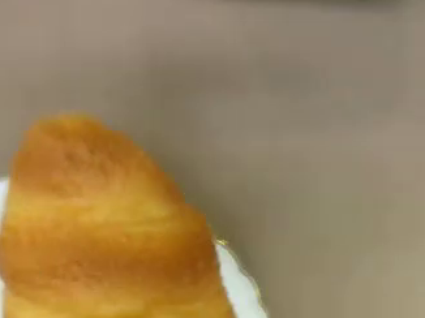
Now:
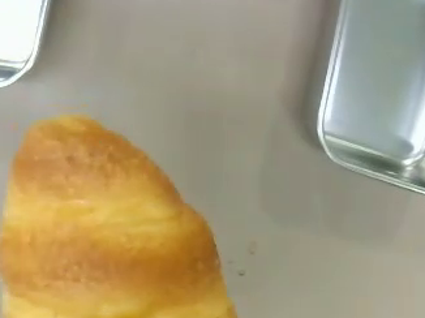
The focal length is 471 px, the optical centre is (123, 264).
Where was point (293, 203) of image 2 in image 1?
out of view
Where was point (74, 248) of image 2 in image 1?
moved
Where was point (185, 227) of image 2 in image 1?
moved
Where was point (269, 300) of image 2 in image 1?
out of view
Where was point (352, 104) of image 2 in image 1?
out of view
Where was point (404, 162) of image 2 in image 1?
out of view
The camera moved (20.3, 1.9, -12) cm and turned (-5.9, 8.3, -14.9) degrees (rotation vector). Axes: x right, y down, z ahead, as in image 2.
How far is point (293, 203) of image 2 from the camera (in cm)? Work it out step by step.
In image 1: out of view, so can't triangulate
Estimated depth ≈ 33.8 cm
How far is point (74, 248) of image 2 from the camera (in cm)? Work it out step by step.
In image 1: it moved, so can't triangulate
Estimated depth ≈ 8.9 cm
